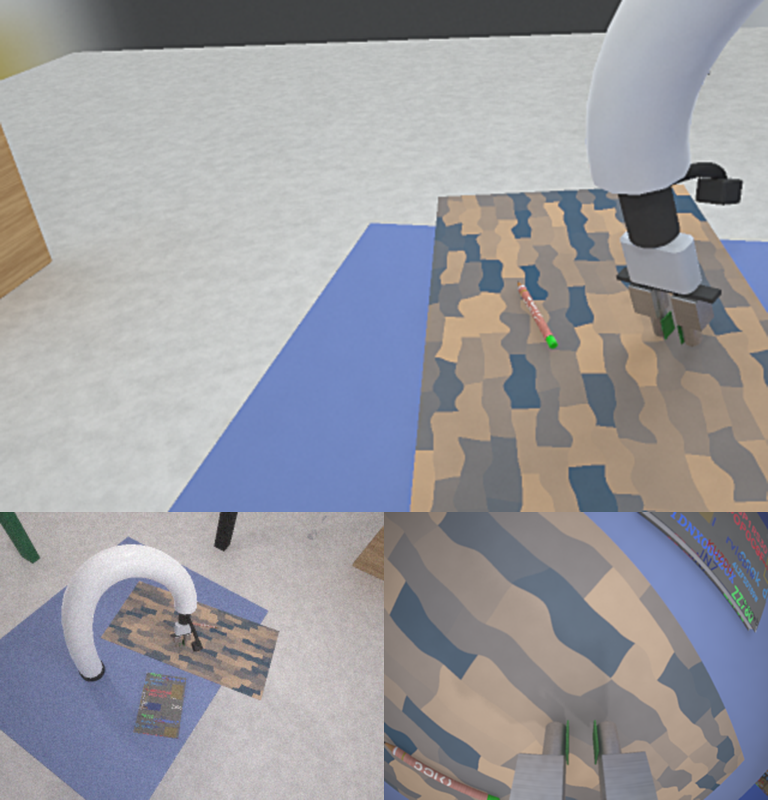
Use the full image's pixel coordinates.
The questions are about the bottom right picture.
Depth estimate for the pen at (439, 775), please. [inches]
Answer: about 4.7 inches
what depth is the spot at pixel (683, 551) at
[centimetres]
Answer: about 10.7 centimetres
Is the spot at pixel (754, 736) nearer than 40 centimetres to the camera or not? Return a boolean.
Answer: true
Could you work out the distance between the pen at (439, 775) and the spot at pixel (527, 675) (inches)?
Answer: about 5.1 inches
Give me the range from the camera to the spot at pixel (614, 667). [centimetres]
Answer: about 11.9 centimetres
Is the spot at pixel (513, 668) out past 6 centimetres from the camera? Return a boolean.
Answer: true
